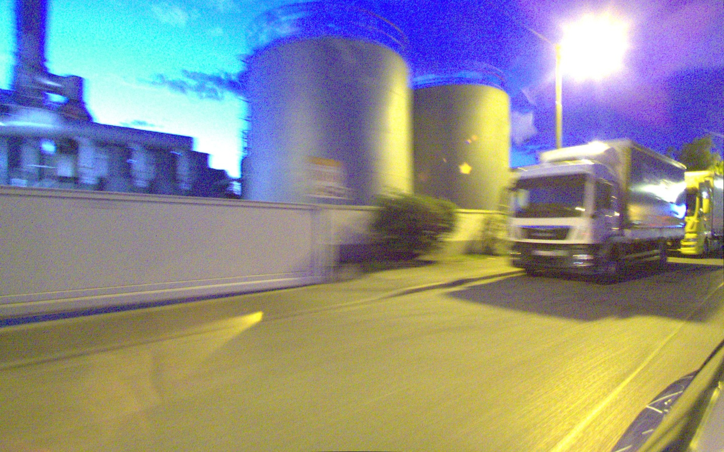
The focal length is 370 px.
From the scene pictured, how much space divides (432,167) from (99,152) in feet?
60.7

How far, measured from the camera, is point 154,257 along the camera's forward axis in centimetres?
696

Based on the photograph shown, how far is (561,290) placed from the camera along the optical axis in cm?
835

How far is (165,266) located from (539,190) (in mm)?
10258

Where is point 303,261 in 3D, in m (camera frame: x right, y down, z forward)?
(-1.31, 0.92, 9.10)

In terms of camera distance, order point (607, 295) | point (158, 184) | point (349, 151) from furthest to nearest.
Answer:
point (158, 184), point (349, 151), point (607, 295)

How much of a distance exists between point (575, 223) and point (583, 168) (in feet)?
4.45

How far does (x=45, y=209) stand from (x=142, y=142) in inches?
695

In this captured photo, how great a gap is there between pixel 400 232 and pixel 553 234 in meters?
4.12

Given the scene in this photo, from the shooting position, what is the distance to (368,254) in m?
11.8

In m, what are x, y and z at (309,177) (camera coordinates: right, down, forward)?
(-1.33, -1.18, 10.49)

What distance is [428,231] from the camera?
12.1 metres

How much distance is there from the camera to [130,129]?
21.0m

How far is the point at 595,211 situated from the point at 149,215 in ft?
32.5

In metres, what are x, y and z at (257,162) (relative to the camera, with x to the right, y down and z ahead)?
(-3.70, -2.11, 13.95)

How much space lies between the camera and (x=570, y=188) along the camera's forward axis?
1068 centimetres

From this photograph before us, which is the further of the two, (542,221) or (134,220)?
(542,221)

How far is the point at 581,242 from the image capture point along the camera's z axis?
9348 mm

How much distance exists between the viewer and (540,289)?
8.55 metres

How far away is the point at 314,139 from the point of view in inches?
508

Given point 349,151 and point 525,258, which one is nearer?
point 525,258

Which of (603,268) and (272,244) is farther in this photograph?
(603,268)

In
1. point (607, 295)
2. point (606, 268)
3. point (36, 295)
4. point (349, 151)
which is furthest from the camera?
point (349, 151)
